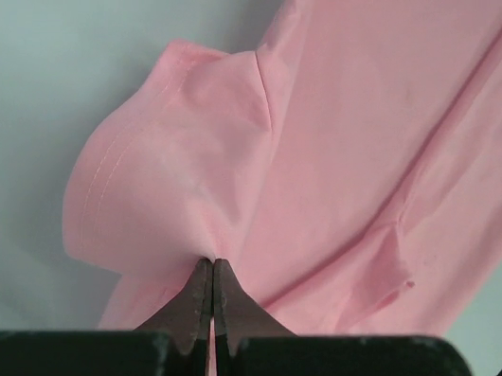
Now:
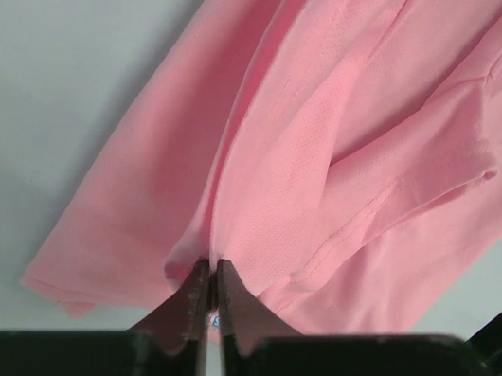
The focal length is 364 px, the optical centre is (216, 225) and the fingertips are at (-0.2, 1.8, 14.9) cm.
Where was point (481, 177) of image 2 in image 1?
[405, 285]
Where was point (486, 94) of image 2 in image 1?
[399, 232]
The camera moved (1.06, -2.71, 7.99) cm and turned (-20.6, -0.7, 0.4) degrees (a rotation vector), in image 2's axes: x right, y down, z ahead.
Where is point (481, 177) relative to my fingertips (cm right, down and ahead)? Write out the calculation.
Same point in image 1: (405, 285)
Lens distortion: small
Without the rotation = (405, 285) rotated by (20.6, 0.7, -0.4) degrees = (412, 151)
Shift in x = 412 - 481 = -69 px
Pixels from centre = 412 - 216 = 196 px
Depth = (focal length · move right - pixels from centre · move ahead) / shift = (364 · 1.06 - 196 · 7.99) / (-69) = (385.84 - 1566.04) / (-69) = -1180.2 / (-69) = 17.1 cm
Right of the camera ≈ 12.7 cm
Down from the camera ≈ -2.3 cm
From the fingertips = (right, down, depth) - fingertips = (12.7, -2.3, 17.1) - (-0.2, 1.8, 14.9) = (12.9, -4.1, 2.2) cm
Between the fingers? no
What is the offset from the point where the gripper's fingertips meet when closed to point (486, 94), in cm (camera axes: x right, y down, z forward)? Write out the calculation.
Same point in image 1: (399, 232)
Lens distortion: small
Without the rotation = (399, 232) rotated by (20.6, 0.7, -0.4) degrees = (416, 94)
Shift in x = 416 - 486 = -70 px
Pixels from centre = 416 - 216 = 200 px
Depth = (focal length · move right - pixels from centre · move ahead) / shift = (364 · 1.06 - 200 · 7.99) / (-70) = (385.84 - 1598) / (-70) = -1212.16 / (-70) = 17.3 cm
Right of the camera ≈ 13.1 cm
Down from the camera ≈ -6.3 cm
From the fingertips = (right, down, depth) - fingertips = (13.1, -6.3, 17.3) - (-0.2, 1.8, 14.9) = (13.3, -8.1, 2.4) cm
Between the fingers? no
